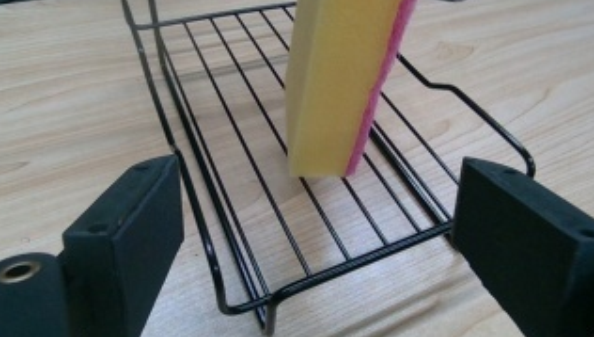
- true distance the spot at pixel [514, 46] to the spot at pixel [198, 317] (cm): 32.3
- sponge pixel: [356, 48]
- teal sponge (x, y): not in the image
